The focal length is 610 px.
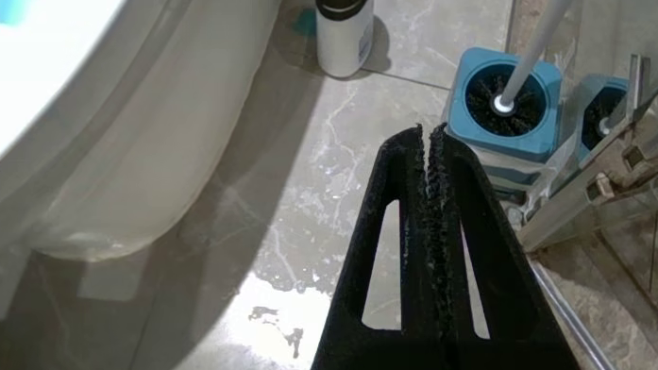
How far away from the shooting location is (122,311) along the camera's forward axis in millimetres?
646

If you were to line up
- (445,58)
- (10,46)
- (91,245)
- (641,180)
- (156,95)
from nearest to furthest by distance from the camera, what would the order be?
1. (10,46)
2. (641,180)
3. (156,95)
4. (91,245)
5. (445,58)

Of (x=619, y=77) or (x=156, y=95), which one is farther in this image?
(x=156, y=95)

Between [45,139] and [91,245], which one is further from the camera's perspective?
[91,245]

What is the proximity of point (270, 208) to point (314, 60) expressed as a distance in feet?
0.632

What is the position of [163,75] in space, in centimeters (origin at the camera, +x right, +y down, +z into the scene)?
(-14.0, -9.2, 52.2)

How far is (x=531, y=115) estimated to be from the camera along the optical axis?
0.556 m

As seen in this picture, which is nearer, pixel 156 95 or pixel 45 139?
pixel 45 139

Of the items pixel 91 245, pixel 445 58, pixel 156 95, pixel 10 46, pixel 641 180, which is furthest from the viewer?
pixel 445 58

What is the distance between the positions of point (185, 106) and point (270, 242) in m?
0.176

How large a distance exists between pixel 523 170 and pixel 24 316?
52.7 centimetres

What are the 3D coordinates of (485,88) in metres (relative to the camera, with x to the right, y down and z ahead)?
(0.147, -0.092, 0.571)

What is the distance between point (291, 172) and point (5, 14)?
31.3cm

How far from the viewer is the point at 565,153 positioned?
0.512 meters

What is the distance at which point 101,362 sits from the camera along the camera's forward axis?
62.9cm

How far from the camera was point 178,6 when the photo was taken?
42.3 centimetres

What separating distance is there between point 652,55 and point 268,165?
1.410ft

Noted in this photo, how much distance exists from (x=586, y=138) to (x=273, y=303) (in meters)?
0.358

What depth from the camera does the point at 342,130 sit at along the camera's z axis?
0.712m

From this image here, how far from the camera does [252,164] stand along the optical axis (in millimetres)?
697

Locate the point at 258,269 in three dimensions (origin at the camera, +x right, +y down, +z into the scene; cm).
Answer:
(-7.7, 9.0, 65.7)

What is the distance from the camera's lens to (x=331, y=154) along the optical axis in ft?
2.303

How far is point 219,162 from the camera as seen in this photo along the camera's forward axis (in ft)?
2.285
